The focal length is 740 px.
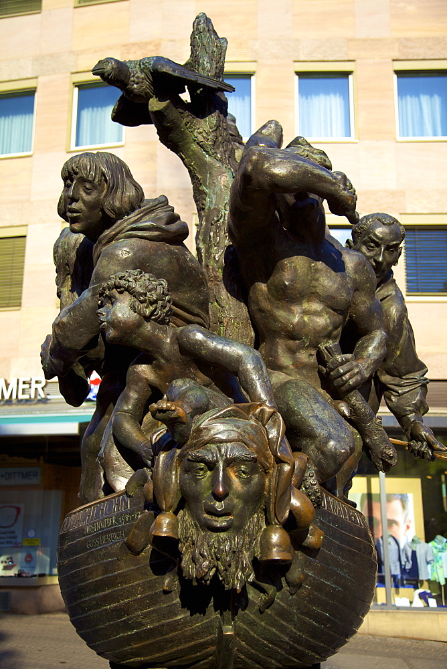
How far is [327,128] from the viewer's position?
45.8 feet

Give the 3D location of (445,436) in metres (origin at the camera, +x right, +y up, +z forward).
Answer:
(3.61, -1.66, 12.12)

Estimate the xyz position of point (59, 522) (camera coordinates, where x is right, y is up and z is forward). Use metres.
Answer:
(-2.91, -3.35, 13.24)

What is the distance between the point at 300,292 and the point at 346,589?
1164 millimetres

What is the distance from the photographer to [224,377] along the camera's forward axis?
277cm

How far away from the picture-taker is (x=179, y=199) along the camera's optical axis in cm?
1280

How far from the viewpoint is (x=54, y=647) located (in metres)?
8.76

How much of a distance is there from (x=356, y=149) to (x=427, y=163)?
131cm

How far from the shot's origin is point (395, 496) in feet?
39.3

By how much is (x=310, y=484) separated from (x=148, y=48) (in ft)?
42.9

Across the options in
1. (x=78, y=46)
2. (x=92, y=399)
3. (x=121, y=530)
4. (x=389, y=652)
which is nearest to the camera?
(x=121, y=530)

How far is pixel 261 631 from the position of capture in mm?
2104

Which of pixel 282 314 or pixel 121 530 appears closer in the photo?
pixel 121 530

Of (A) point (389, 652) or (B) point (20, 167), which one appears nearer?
(A) point (389, 652)

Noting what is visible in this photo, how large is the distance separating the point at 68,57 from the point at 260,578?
1409 cm

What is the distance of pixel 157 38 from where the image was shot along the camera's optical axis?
13.8m

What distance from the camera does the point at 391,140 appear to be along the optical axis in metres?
13.5

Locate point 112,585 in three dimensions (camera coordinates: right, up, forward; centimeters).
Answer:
(-33, -74, 220)

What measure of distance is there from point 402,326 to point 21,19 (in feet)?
45.8

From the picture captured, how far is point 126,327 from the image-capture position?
8.70ft

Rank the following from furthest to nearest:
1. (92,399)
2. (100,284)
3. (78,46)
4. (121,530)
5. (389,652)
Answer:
(78,46) > (92,399) > (389,652) > (100,284) > (121,530)

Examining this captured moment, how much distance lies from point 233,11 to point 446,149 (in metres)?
4.68

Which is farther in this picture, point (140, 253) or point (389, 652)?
point (389, 652)
